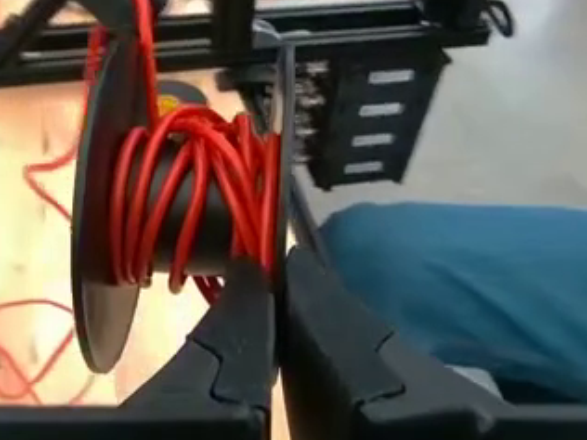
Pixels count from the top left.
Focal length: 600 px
1. Calculate the distance from the spot at [444, 140] to the spot at [491, 21]. Measure in cm.
108.5
2. Could you check which is nearer to the camera, the spot at [435, 69] or the spot at [337, 359]?
spot at [337, 359]
3. In terms of distance from the camera, does the spot at [227, 155] exceed the spot at [335, 173]?
nope
4. The spot at [491, 21] is how far from the camera? Measure in cm.
65.5
5. I'm trying to figure out if the spot at [143, 194] or the spot at [444, 140] is closer to the camera. Which?
spot at [143, 194]
6. What's the as-the-crow-flies distance from the spot at [337, 359] to the spot at [227, 155]? Measure in cm.
6.0
7. How far are the spot at [335, 173] and the spot at [143, 194] from each other? Measure in cm.
61.6
